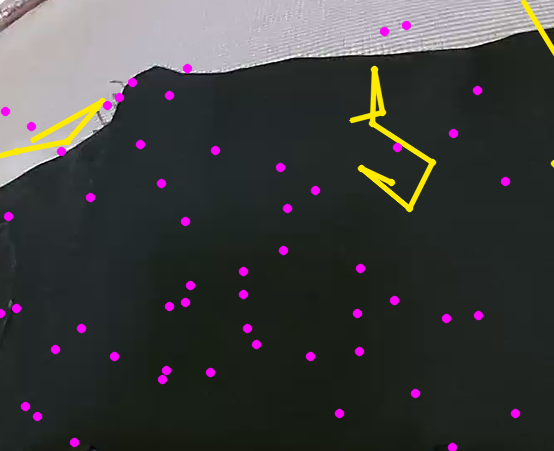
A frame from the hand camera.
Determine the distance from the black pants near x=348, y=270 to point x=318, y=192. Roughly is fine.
The distance is about 35mm.

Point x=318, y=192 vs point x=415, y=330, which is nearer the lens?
Point x=415, y=330 is closer.

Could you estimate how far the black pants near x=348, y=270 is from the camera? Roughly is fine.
Close to 169mm.

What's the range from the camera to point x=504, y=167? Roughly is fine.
It's roughly 166mm from the lens.

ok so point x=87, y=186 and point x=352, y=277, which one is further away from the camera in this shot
Point x=87, y=186 is further away.

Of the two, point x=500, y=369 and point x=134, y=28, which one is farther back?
Point x=134, y=28 is the more distant one.

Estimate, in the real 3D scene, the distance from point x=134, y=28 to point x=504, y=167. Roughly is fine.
Around 299mm.

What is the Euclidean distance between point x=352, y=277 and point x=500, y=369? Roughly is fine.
roughly 58mm

